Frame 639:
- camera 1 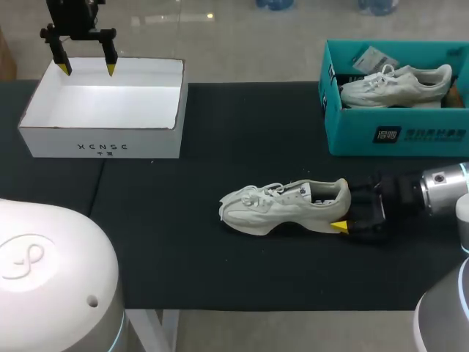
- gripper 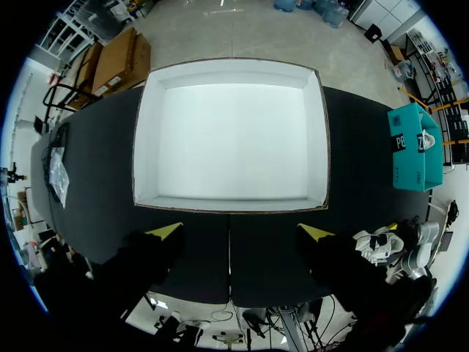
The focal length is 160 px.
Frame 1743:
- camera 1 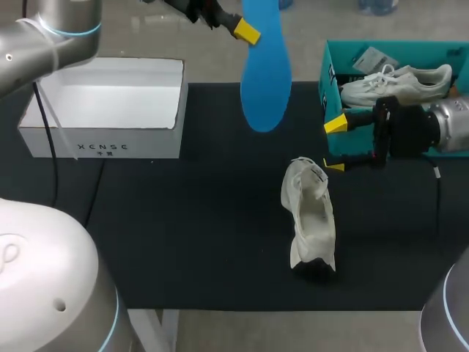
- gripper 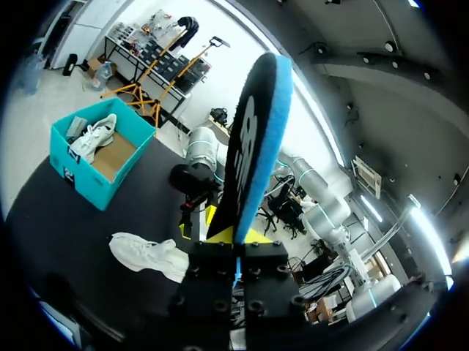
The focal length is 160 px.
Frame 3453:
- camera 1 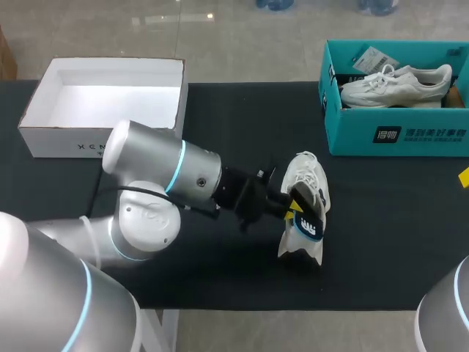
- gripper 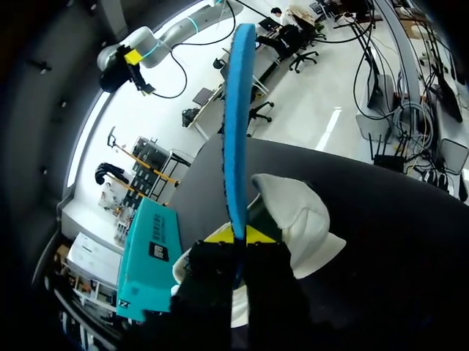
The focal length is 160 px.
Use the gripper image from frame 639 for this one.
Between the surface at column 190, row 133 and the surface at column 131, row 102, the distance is 0.240 m.
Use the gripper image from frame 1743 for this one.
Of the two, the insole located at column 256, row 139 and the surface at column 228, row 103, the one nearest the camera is the insole located at column 256, row 139.
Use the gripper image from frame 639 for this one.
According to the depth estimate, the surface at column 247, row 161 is 0.352 m from the camera.
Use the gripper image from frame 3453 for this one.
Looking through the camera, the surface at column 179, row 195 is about 0.701 m away.
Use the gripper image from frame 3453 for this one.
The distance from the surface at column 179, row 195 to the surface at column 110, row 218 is 3.496 m.
